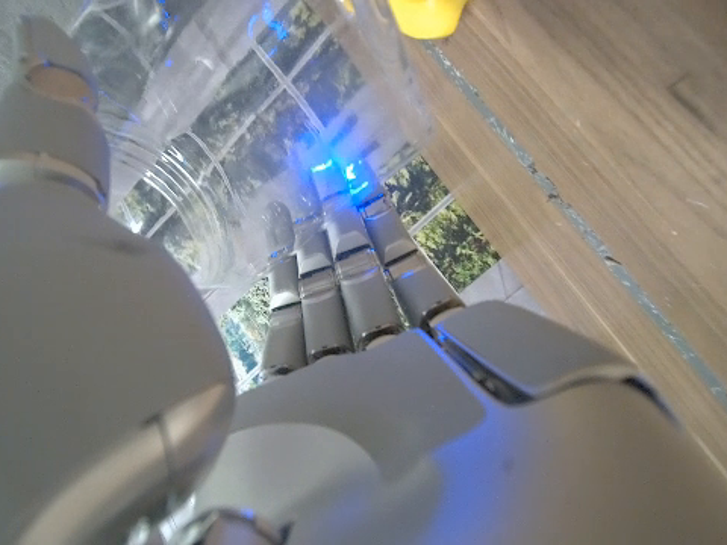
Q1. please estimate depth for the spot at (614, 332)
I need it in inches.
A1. Roughly 14in from the viewpoint.

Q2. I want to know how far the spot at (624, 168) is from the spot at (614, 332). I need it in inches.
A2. About 8in, straight-line.

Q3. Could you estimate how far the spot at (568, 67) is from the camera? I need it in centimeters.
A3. Estimated at 19cm.

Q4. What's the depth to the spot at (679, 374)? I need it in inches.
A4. 12in, roughly.

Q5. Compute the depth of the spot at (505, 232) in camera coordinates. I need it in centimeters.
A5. The camera is 45cm from the spot at (505, 232).

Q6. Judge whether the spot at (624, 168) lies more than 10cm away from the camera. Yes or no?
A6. yes

